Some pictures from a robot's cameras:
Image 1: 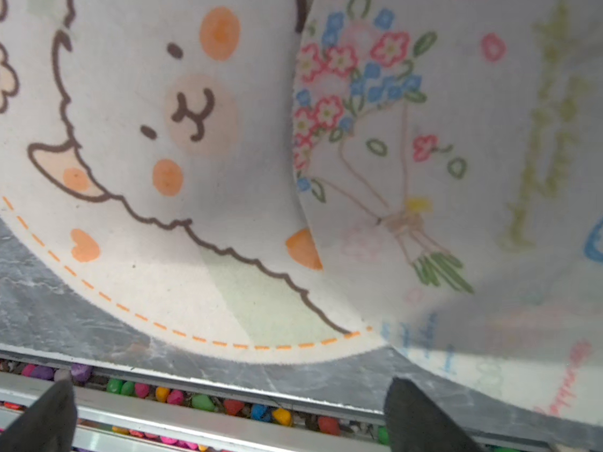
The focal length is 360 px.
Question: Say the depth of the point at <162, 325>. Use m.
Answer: approximately 0.131 m

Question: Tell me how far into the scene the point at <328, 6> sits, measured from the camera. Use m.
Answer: approximately 0.079 m

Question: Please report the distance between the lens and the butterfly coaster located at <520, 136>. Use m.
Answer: approximately 0.090 m

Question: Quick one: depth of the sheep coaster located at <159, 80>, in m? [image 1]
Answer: approximately 0.088 m

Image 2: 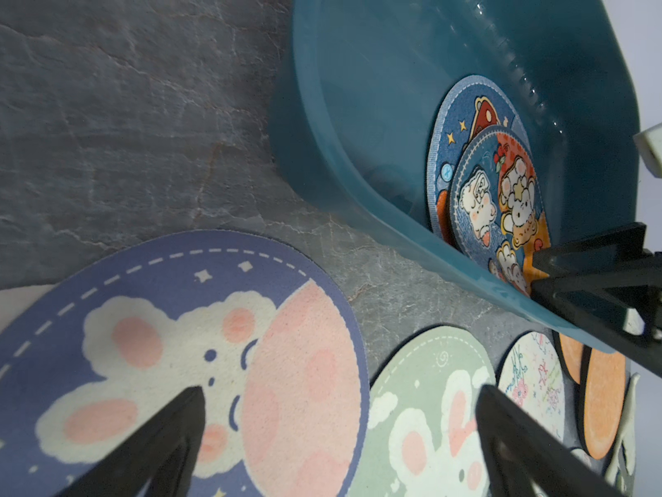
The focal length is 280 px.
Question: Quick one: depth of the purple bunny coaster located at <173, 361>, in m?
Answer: approximately 0.123 m

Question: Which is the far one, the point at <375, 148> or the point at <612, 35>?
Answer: the point at <612, 35>

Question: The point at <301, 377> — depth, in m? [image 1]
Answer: approximately 0.137 m

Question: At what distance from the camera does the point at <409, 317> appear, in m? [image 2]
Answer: approximately 0.205 m

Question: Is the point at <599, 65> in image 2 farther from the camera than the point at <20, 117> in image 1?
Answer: yes

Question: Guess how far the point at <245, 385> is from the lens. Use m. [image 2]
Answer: approximately 0.140 m

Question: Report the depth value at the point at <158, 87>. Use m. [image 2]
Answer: approximately 0.122 m

